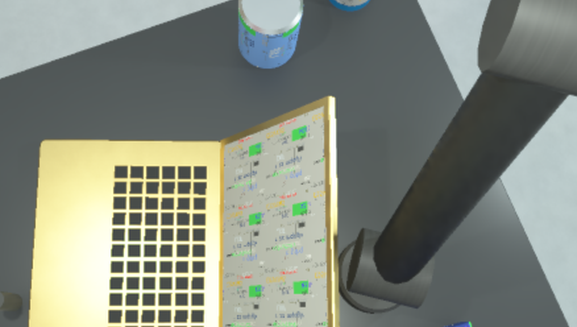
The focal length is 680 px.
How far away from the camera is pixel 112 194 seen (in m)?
0.81

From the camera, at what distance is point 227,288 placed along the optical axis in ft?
2.56

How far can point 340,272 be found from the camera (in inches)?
31.10

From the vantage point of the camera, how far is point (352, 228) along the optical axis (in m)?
0.84

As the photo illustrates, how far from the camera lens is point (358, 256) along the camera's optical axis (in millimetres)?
708

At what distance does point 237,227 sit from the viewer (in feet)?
2.56

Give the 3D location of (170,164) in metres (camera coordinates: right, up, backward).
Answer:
(-0.144, -0.001, -0.828)

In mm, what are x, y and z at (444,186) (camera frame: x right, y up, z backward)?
(121, -18, -532)

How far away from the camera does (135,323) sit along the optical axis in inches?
30.69

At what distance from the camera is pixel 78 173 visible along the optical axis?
2.679ft

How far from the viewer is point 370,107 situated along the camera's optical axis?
0.88 m
